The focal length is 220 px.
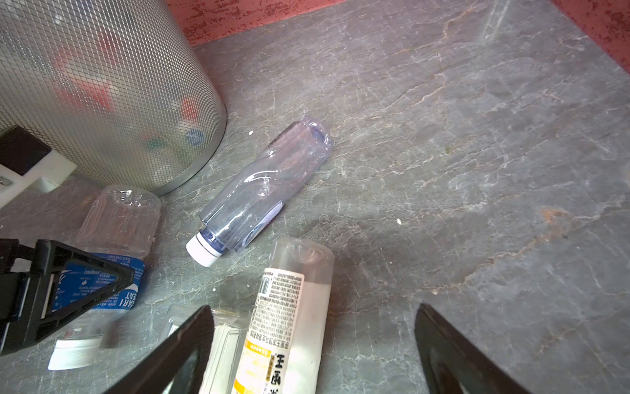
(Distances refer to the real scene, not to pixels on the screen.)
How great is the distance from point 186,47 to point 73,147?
0.16 meters

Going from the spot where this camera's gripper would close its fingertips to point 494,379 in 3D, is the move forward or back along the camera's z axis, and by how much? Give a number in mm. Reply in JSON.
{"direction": "back", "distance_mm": 36}

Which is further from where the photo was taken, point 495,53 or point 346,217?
point 495,53

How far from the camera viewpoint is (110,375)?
8.58 inches

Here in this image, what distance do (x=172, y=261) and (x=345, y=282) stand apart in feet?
0.66

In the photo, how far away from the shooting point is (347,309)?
0.656ft

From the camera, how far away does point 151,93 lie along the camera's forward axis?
23.4 cm

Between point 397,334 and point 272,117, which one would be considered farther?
point 272,117

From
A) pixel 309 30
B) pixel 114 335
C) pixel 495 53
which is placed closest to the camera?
pixel 114 335

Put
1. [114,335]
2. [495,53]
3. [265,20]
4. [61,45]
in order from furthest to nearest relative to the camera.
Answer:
1. [265,20]
2. [495,53]
3. [114,335]
4. [61,45]

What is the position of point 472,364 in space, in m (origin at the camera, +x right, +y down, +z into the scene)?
(0.046, 0.046, 0.063)

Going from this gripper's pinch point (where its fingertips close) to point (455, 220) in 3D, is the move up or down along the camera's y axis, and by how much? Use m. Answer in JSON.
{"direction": "up", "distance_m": 0.024}

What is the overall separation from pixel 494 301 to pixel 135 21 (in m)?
0.39

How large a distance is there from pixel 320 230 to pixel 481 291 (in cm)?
14.8

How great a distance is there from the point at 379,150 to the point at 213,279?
23.3 cm

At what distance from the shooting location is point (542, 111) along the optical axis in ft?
0.80

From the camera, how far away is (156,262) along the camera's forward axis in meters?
0.26

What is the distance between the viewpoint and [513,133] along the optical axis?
0.24 m

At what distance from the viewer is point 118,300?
0.728 feet

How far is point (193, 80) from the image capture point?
11.06 inches

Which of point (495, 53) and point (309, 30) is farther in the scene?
point (309, 30)

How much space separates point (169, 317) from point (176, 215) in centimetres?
11.3

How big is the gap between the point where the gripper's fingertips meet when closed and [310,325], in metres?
0.08

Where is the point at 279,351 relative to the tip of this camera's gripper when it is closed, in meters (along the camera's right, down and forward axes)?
(-0.020, 0.048, 0.052)

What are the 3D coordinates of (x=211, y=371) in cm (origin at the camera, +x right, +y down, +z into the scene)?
(-9.1, 15.3, 20.1)

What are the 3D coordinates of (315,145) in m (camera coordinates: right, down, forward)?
(0.004, -0.047, 0.241)

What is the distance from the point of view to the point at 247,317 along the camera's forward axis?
21.4 cm
